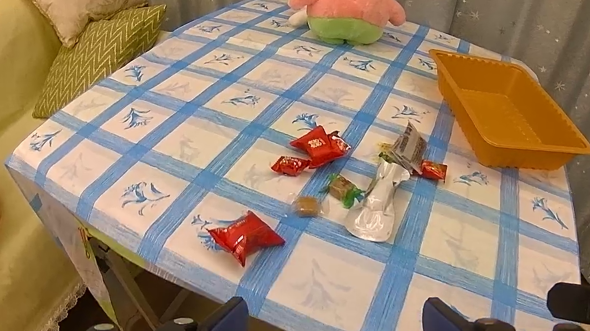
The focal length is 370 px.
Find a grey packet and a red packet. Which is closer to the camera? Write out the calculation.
Grey packet: at (408, 145), depth ≈ 45.6 cm
Red packet: at (244, 236), depth ≈ 32.3 cm
Compare the depths: 32.3 < 45.6
Closer: red packet
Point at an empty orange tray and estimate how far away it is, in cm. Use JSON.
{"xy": [509, 114], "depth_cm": 61.1}
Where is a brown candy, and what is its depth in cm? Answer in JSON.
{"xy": [306, 206], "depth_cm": 38.9}
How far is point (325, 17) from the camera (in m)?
0.645
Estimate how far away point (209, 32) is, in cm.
69.5
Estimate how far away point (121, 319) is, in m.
0.729
